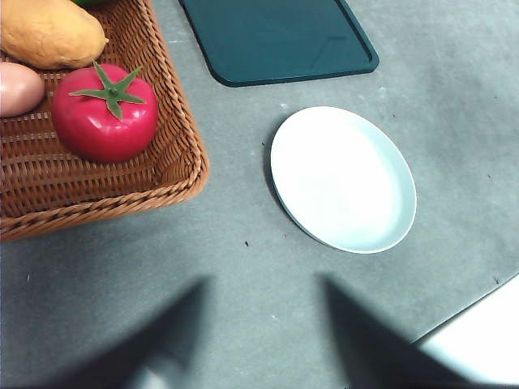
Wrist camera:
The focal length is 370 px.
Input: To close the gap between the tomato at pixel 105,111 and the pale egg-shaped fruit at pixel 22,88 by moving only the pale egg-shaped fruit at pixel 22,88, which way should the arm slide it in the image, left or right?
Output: right
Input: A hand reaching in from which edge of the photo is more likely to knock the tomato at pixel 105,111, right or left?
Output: left
